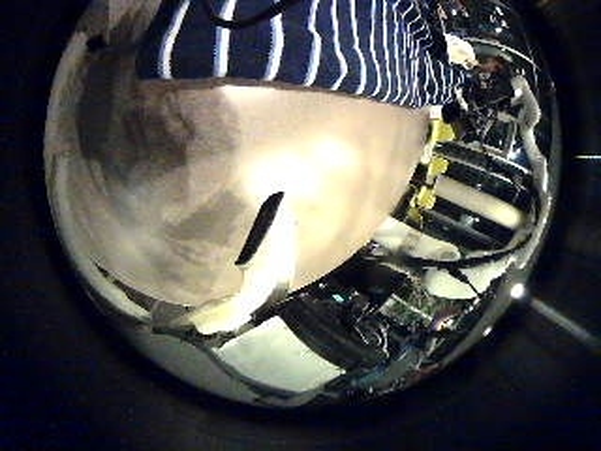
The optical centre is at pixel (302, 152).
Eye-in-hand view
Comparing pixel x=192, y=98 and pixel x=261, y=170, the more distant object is pixel x=261, y=170.
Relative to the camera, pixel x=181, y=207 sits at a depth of 70mm.
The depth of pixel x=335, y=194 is 150mm.
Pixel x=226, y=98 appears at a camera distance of 73mm.
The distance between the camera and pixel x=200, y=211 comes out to 77mm.
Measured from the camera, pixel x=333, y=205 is 154mm away.
